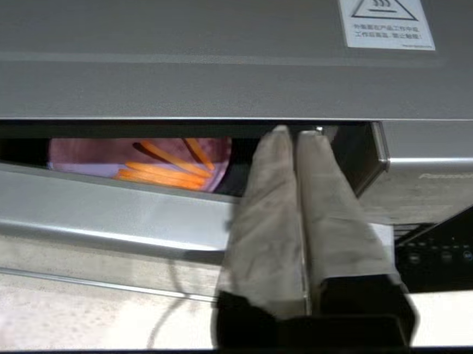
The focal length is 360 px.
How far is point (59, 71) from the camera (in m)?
0.217
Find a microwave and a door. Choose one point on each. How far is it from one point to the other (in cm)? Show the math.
Microwave: at (183, 42), depth ≈ 23.2 cm
Door: at (74, 206), depth ≈ 18.5 cm
Offset across the image ≈ 11.2 cm
Depth offset = 23.2 - 18.5 = 4.7 cm
Straight-line distance = sqrt(offset across the image^2 + depth offset^2) = sqrt(11.2^2 + 4.7^2) = 12.1 cm
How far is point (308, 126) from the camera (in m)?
0.212
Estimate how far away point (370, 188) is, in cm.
22.7
